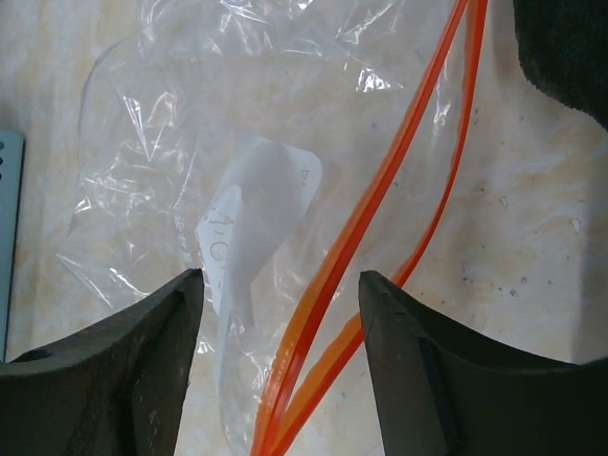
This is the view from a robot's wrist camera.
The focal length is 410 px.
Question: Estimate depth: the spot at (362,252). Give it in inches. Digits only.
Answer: 8.9

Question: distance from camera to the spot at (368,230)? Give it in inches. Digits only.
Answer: 8.8

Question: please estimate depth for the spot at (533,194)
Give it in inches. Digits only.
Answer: 7.4

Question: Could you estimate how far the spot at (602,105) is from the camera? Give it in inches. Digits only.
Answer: 5.1

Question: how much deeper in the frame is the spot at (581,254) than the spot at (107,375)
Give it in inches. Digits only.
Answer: 4.2

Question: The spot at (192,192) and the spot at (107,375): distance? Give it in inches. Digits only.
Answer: 9.0

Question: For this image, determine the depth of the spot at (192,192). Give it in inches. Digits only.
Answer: 11.4

